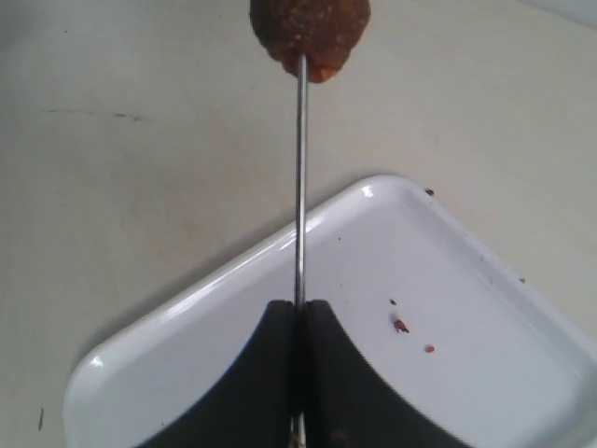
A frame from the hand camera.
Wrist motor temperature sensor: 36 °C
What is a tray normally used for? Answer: A tray is normally used for holding or carrying things such as food.
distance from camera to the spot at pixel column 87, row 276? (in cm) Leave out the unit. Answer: 34.5
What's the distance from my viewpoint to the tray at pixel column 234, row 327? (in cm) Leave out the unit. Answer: 27.9
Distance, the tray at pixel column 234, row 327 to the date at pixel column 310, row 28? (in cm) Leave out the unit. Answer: 21.7
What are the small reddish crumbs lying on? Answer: On the white tray
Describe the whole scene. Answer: A dark gripper is in front of a thin metal rod, with a reddish-brown lump at the rod's far end. Below is a shallow white tray with rounded corners, resting on a pale surface. A few small dark and reddish bits are scattered about.
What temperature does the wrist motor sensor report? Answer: The wrist motor sensor reports 36 °C.
